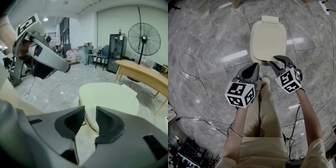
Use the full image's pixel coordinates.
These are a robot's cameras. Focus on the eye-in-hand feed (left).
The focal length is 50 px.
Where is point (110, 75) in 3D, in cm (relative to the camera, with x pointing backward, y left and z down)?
(-118.8, -68.6, -22.3)

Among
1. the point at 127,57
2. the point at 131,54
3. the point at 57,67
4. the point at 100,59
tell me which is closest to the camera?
the point at 57,67

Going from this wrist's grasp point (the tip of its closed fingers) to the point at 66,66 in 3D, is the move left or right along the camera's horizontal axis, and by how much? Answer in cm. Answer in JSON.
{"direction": "left", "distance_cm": 4.8}

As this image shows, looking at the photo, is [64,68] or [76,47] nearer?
[64,68]

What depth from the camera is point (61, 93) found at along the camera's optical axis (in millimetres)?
829

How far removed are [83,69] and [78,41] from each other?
2259 millimetres

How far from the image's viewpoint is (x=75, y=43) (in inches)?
108.85

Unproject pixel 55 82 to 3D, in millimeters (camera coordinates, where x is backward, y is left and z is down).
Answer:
(-1148, 682, -41)

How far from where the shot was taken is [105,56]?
136.9cm

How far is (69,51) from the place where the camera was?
2183 mm

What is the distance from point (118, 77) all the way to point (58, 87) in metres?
1.407

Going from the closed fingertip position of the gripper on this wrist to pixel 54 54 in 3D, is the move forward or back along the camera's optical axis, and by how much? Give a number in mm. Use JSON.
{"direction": "back", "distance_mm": 22}

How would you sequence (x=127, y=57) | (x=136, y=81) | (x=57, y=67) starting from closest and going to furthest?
(x=57, y=67)
(x=136, y=81)
(x=127, y=57)

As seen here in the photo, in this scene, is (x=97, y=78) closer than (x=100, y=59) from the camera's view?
Yes

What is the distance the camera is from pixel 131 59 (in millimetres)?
1147

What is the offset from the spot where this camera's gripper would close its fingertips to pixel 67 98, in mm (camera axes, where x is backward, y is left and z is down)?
(-626, 256, 164)

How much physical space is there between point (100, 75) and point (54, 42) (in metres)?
4.361

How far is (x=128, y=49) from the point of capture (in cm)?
105.4

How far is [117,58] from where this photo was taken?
3.309ft

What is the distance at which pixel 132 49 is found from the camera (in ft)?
3.145

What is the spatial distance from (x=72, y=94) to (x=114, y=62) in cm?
129.4

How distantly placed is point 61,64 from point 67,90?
827 millimetres

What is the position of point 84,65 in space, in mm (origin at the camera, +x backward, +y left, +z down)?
(-2100, 4, -812)

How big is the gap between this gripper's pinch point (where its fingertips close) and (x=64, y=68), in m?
0.100

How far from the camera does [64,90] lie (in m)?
0.879

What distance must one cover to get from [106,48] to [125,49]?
0.670 metres

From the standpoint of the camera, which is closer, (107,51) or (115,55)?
(115,55)
